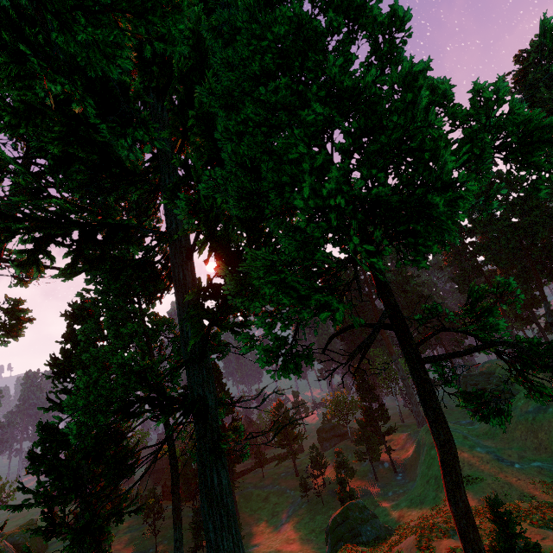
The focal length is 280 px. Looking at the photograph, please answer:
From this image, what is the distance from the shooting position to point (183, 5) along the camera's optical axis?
17.6 feet

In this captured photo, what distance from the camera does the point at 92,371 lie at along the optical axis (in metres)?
17.9

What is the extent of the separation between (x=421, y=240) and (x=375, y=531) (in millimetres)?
28862

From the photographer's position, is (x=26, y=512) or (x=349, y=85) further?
(x=26, y=512)

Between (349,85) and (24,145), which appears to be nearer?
(349,85)

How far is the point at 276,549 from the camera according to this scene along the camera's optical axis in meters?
31.9

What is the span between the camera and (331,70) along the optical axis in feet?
21.0

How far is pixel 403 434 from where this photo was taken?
52031mm

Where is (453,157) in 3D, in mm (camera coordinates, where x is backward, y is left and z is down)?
(-3295, -2106, -1416)

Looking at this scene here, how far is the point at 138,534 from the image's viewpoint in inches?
1769

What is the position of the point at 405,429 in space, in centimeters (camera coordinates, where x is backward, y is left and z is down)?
(-5669, -2648, 3127)

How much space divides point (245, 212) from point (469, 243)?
2234 inches

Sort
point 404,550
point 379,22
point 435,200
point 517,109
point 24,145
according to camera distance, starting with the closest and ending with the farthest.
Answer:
point 435,200 < point 517,109 < point 379,22 < point 404,550 < point 24,145

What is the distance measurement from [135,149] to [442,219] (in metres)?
6.29

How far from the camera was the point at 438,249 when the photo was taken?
4941 millimetres

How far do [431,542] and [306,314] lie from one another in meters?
22.0

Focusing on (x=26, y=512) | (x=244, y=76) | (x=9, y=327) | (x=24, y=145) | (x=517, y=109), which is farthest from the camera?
(x=26, y=512)

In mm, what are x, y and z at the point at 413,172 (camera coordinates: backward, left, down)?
(-4602, -2279, -1733)

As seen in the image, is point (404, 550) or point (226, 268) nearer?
point (226, 268)

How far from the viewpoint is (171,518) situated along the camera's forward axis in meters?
48.1

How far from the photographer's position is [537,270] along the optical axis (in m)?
37.8

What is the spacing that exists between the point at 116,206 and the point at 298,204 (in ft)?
110

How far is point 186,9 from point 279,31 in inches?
96.6
